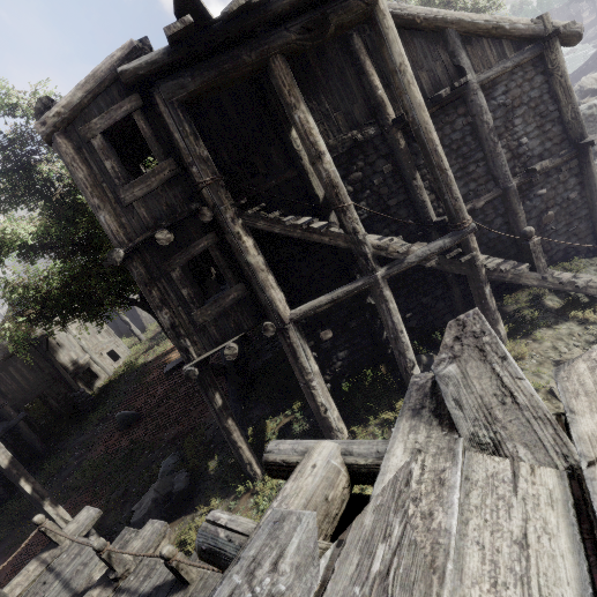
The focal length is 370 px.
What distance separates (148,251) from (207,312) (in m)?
1.75

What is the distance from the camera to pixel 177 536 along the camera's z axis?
8.72 meters

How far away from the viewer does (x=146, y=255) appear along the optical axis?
7.94 m

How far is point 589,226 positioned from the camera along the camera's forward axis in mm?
11267

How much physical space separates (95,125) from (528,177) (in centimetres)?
1086

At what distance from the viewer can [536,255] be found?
8805 mm

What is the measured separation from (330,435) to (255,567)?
7563mm

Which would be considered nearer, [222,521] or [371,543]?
[371,543]

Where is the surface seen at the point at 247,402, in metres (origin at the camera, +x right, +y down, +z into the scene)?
(-1.74, 3.61, 12.56)

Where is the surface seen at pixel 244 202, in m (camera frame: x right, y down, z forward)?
(-1.11, -1.94, 7.75)

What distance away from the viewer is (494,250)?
10974 millimetres

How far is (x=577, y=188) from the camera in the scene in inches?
429

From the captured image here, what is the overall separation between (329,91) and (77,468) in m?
15.6

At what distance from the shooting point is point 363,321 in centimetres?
1090

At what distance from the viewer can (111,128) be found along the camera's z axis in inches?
295

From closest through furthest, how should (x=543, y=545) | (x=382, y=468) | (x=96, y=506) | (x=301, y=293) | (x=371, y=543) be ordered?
(x=543, y=545) < (x=371, y=543) < (x=382, y=468) < (x=301, y=293) < (x=96, y=506)

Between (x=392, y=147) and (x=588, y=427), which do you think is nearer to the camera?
(x=588, y=427)

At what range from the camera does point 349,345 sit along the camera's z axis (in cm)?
1100

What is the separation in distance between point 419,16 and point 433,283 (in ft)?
22.0

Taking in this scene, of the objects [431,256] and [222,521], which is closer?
[222,521]

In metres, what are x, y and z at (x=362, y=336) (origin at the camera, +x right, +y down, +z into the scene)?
(1.91, 1.18, 11.01)

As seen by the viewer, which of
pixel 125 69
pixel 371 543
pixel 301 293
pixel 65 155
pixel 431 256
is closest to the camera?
pixel 371 543

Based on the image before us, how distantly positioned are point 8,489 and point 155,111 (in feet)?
59.7
